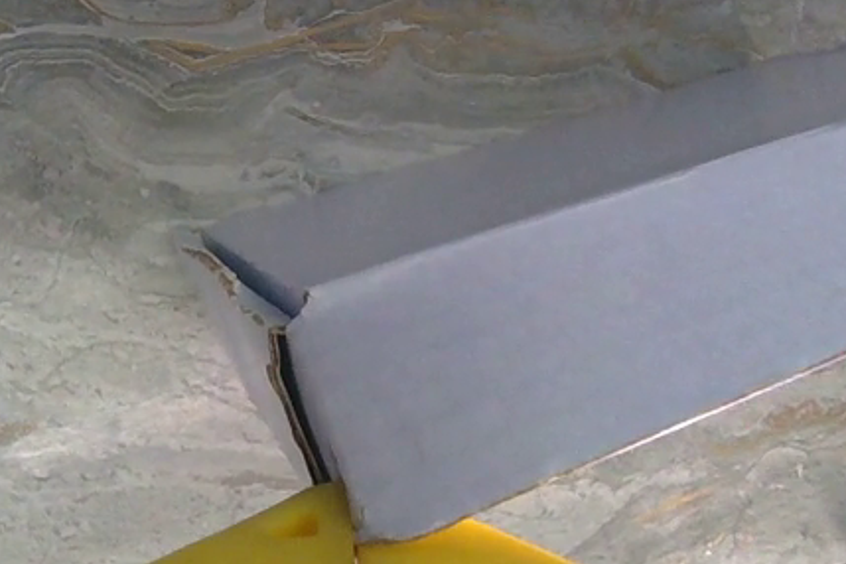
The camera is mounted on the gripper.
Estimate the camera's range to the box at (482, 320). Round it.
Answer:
around 9 cm
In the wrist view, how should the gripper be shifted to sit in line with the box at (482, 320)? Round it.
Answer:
right by 2 cm / up by 2 cm
